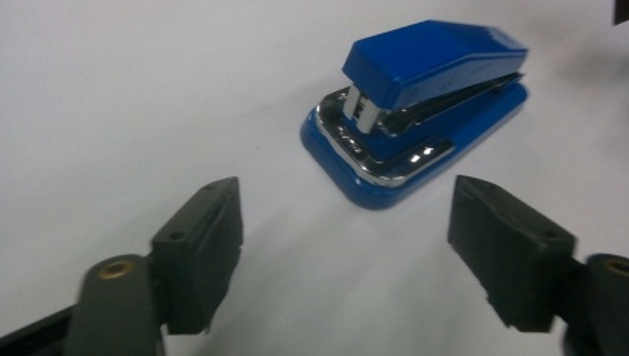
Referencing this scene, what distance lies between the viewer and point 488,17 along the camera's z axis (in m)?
0.258

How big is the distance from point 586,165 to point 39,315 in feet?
0.839

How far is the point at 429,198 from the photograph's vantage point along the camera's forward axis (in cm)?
14.7

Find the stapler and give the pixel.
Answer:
[420, 101]

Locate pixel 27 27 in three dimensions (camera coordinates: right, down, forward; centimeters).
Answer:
(-14.4, -7.6, 16.1)

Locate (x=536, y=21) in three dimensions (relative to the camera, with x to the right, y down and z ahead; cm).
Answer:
(18.6, -13.2, 26.9)

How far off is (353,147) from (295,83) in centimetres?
6.1

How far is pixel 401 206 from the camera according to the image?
14.2 centimetres

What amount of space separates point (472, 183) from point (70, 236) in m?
0.132

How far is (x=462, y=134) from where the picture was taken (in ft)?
0.520

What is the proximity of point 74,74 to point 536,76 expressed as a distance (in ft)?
0.907

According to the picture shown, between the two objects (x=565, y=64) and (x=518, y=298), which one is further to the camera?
(x=565, y=64)

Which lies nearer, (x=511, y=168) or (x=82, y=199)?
(x=82, y=199)

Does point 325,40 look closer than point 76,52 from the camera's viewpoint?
No

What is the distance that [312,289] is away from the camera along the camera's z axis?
0.116m

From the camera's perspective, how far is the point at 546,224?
0.230ft

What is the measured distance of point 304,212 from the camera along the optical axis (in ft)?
0.434

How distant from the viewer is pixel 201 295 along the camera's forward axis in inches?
2.61
